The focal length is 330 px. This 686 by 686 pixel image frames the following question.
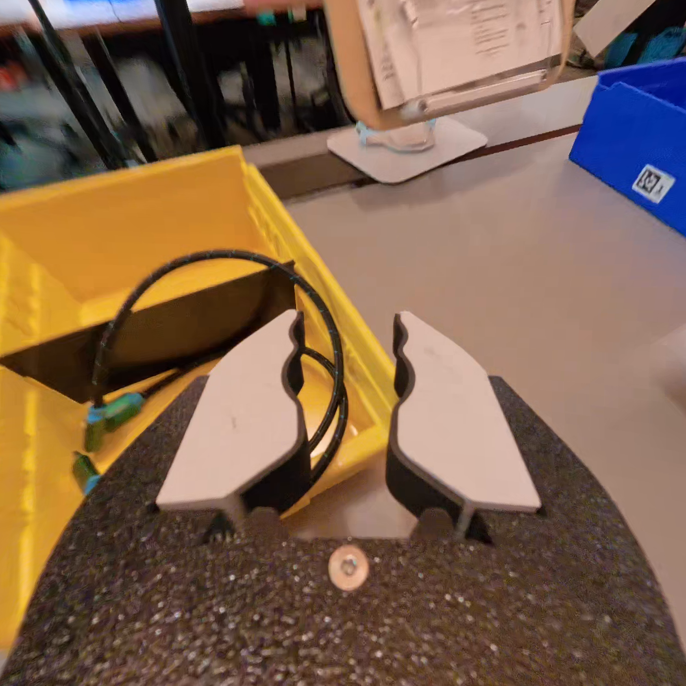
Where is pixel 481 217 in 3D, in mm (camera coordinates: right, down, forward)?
(177, -161, 410)

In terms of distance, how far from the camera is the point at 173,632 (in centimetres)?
4.3

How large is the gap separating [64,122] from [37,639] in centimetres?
307.3

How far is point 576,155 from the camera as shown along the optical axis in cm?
47.4

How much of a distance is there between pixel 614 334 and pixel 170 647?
0.39 metres

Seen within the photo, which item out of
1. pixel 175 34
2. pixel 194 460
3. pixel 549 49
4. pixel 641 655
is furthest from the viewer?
pixel 175 34

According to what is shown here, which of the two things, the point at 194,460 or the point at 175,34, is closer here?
the point at 194,460

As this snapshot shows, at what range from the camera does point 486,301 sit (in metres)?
0.33

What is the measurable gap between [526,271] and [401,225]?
154 millimetres

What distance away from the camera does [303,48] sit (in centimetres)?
303.2

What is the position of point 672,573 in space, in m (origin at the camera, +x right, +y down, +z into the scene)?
(0.209, 0.145, 0.201)

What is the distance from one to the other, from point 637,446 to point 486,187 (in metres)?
0.36

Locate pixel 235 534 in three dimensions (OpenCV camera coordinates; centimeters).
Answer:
(-2.1, 3.8, 6.6)

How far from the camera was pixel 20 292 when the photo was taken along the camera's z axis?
0.854 ft

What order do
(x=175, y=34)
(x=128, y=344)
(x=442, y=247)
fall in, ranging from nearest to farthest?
(x=128, y=344) < (x=442, y=247) < (x=175, y=34)

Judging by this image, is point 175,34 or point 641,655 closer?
point 641,655

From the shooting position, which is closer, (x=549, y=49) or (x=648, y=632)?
(x=648, y=632)

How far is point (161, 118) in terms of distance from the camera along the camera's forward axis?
224.7cm

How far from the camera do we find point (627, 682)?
3.8cm

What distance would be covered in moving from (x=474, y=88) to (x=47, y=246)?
1.539ft

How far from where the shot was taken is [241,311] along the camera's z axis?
0.889ft

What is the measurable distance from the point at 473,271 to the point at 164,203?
318mm

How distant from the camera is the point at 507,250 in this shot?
375mm
